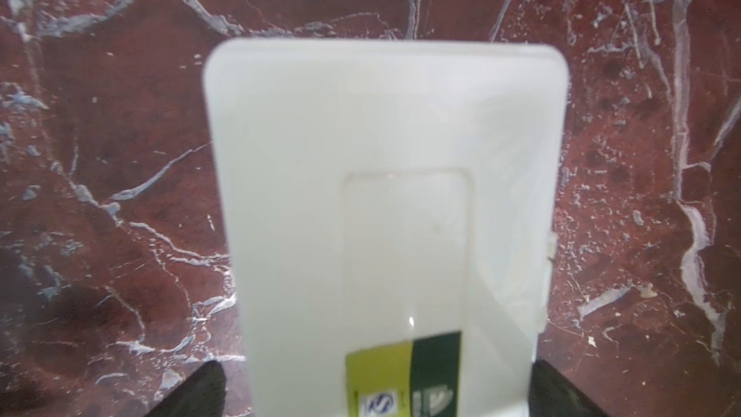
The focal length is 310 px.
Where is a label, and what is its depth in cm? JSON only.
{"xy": [401, 377], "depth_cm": 7.9}
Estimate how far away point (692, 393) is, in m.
0.208
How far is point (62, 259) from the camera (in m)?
0.158
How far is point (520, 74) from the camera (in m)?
0.074
